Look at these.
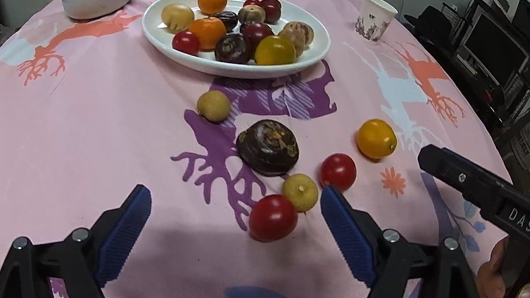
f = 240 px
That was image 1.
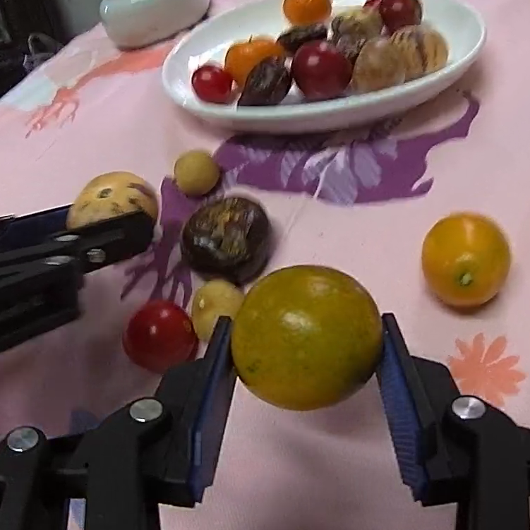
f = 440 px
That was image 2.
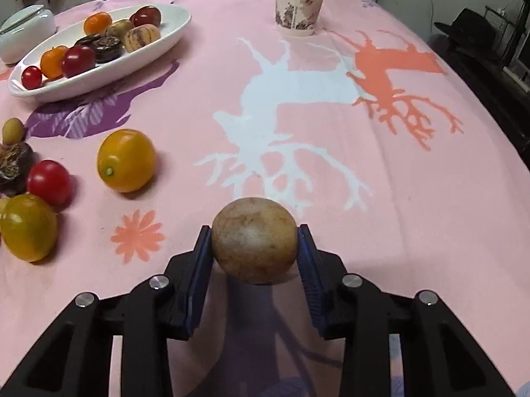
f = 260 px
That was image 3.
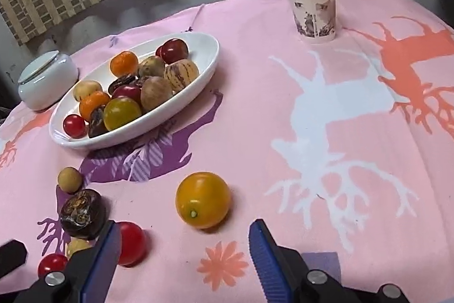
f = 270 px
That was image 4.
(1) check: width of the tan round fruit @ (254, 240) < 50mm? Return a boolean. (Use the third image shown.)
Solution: True
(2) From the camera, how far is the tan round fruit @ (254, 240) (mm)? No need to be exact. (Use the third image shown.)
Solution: 102mm
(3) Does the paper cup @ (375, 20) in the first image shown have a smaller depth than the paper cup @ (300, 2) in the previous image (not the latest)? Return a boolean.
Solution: False
